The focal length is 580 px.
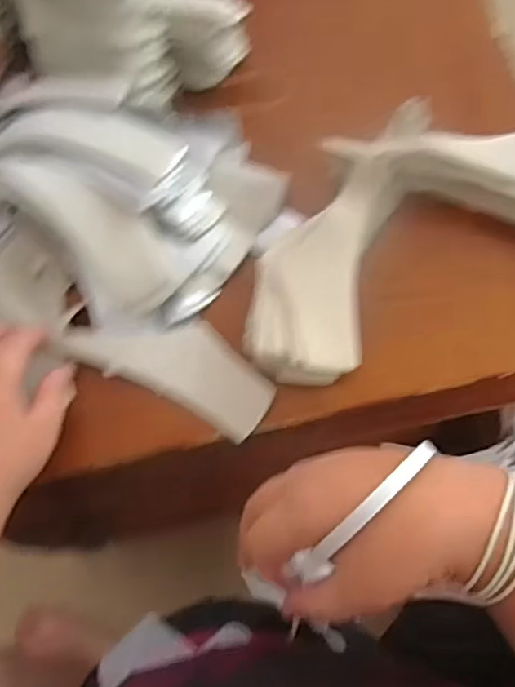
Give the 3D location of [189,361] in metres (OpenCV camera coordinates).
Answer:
(-0.047, 0.014, 0.436)

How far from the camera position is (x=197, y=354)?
436 mm

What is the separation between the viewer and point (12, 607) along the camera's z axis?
821 millimetres

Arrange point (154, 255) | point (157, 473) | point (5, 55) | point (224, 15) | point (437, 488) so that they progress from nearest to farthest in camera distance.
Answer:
1. point (437, 488)
2. point (154, 255)
3. point (224, 15)
4. point (5, 55)
5. point (157, 473)

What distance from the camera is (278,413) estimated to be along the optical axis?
1.360ft

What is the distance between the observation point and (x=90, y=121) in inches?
18.39

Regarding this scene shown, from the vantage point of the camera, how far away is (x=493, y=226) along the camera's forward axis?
1.437ft

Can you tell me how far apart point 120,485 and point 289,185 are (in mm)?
484

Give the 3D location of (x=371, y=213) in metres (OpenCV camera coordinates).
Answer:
(0.087, -0.097, 0.436)

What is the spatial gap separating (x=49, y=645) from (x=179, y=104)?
658 millimetres

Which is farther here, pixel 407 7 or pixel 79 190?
pixel 407 7

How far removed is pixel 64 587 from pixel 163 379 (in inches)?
22.12

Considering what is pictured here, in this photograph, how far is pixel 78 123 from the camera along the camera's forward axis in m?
0.467

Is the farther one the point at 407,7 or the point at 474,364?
the point at 407,7

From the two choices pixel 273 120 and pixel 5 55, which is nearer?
pixel 273 120

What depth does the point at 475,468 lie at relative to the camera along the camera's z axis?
0.269 m

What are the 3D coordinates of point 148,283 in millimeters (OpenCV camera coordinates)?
(-78, -43, 447)

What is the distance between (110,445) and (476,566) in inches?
10.38

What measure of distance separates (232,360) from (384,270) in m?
0.133

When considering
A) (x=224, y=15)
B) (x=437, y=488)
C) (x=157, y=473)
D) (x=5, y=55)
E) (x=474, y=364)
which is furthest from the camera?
(x=157, y=473)

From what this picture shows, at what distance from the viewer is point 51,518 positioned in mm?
764

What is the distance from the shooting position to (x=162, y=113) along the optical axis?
0.522 m

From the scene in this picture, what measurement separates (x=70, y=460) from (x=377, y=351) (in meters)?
0.226
